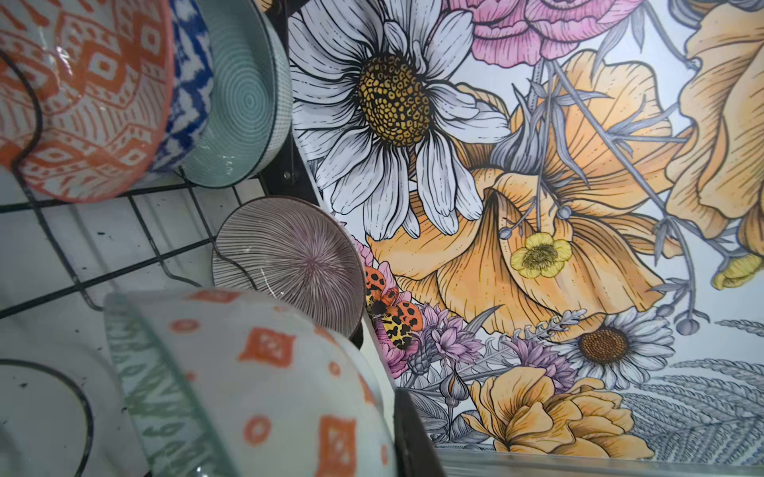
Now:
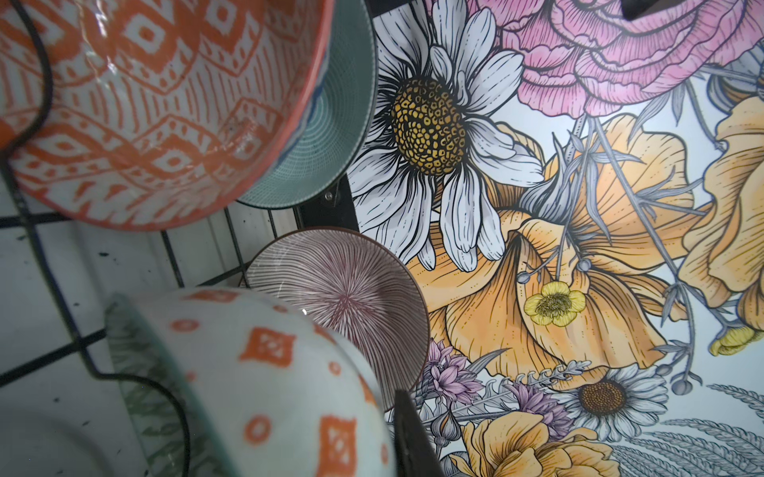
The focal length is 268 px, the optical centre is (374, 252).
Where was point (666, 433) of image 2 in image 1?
[678, 377]
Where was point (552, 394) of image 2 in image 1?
[551, 346]
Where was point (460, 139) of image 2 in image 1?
[425, 106]
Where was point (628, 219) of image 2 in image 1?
[603, 158]
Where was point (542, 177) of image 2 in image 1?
[508, 130]
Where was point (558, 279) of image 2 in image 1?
[540, 230]
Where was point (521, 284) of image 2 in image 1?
[504, 240]
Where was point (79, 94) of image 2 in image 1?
[64, 118]
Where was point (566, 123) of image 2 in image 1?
[524, 71]
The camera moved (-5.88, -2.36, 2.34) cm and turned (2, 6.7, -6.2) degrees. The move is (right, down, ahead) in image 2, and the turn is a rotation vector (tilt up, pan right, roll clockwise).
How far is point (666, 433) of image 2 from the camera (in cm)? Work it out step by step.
In image 1: (678, 377)
Lens distortion: small, but non-square pixels can throw off triangulation
Depth ≈ 34.8 cm
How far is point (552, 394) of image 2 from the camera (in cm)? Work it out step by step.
In image 1: (551, 346)
Lens distortion: small, but non-square pixels can throw off triangulation
Depth ≈ 36.8 cm
